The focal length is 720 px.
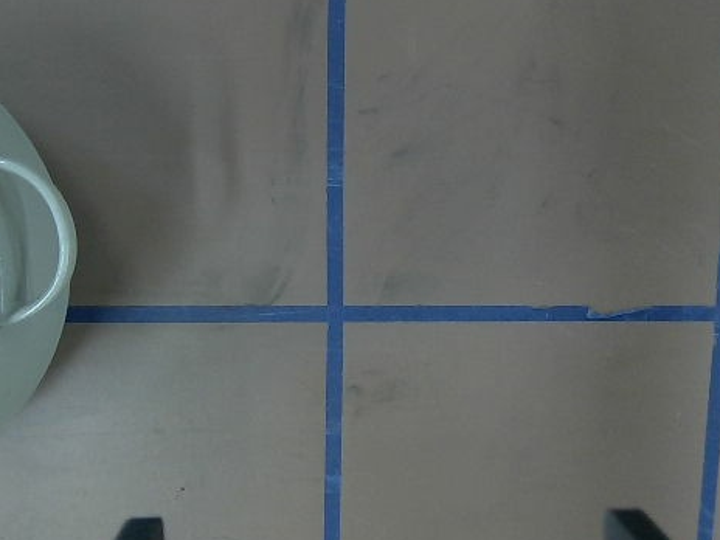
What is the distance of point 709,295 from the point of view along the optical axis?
1.441ft

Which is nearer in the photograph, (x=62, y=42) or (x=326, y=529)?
(x=62, y=42)

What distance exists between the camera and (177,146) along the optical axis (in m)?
0.407

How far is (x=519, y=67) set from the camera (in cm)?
41.4

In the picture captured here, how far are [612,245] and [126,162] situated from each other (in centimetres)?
28.8

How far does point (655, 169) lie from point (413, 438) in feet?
0.703

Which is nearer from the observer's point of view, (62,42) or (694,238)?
(62,42)

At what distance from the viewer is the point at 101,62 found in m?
0.398

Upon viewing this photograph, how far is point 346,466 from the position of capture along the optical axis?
0.439 m

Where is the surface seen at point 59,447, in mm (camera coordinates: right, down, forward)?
(-180, 107, 425)

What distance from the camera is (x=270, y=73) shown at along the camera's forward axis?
0.405 m

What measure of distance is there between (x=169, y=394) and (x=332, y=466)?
10.8 centimetres

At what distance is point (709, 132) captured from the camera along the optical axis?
426 mm

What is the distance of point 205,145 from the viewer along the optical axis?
1.337 feet

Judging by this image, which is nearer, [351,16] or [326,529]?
[351,16]

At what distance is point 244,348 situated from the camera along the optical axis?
0.425 m

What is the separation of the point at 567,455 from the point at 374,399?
0.407ft

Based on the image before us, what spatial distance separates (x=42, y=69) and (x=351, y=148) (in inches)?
7.09

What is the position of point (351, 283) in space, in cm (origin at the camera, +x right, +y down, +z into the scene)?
(-0.5, 0.8, 42.4)

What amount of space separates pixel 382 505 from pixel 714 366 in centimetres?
21.9

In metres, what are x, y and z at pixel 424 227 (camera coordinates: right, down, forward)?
(0.038, -0.025, 0.422)
